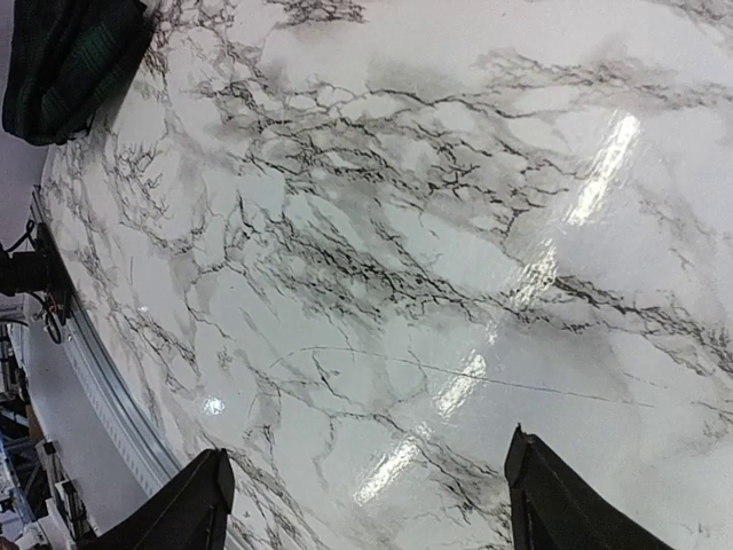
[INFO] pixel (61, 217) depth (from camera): 18.0 inches
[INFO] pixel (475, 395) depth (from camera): 6.8 inches
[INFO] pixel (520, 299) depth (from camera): 6.4 inches
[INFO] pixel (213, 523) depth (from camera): 3.1 inches
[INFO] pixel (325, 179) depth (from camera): 8.3 inches
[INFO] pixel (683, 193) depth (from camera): 4.8 inches
